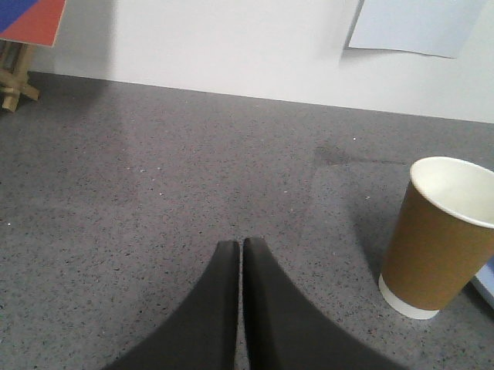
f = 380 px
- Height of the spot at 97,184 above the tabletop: 0.0 cm
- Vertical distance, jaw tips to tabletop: 19.3 cm
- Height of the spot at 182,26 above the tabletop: 11.2 cm
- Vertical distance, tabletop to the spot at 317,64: 7.4 cm
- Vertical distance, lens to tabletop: 28.7 cm
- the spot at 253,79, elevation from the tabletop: 3.6 cm
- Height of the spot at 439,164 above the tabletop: 12.3 cm
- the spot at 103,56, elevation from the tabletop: 4.9 cm
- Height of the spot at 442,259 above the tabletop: 8.0 cm
